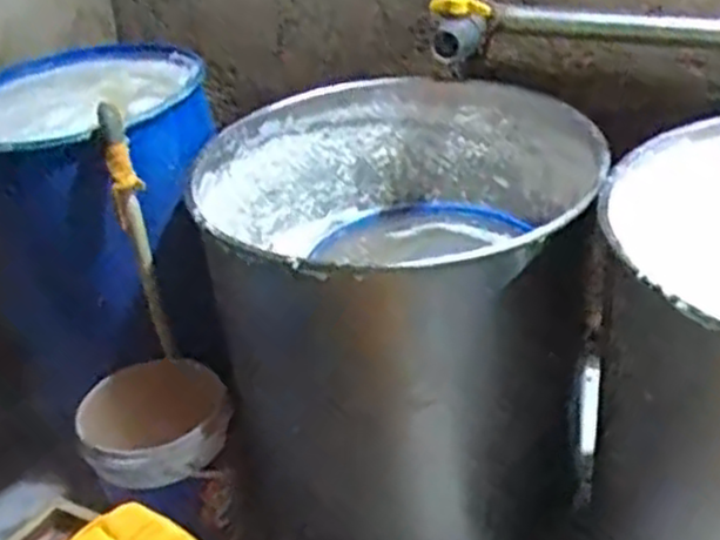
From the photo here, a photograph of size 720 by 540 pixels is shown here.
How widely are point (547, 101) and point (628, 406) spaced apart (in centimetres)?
68.6

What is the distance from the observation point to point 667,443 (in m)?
1.578

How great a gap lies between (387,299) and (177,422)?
52.7 centimetres

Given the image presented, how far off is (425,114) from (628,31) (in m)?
0.467

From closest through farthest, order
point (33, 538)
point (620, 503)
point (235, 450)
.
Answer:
point (33, 538), point (620, 503), point (235, 450)

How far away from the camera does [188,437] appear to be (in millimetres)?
1802

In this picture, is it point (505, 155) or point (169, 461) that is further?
point (505, 155)

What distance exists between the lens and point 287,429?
184.2 cm

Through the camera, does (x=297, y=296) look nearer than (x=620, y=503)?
Yes

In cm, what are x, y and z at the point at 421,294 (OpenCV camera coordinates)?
(10.3, 4.1, 155.3)

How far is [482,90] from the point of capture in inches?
81.35

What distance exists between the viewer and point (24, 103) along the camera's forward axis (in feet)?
5.578

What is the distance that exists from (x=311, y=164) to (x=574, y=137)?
57.3cm

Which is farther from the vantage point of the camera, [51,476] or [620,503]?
[51,476]

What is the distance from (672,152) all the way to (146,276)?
103.9cm

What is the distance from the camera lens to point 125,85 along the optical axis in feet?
5.959

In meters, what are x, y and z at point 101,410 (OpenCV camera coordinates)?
(-0.513, 0.279, 1.792)

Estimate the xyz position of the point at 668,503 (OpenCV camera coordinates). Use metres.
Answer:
(0.528, 0.399, 1.580)

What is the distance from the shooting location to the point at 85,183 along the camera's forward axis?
1.928 metres

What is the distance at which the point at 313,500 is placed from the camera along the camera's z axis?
1.982 metres

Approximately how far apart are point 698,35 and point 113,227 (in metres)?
1.305

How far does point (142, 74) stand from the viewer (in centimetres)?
190.0

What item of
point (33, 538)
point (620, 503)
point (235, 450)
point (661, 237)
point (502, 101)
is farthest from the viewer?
point (502, 101)
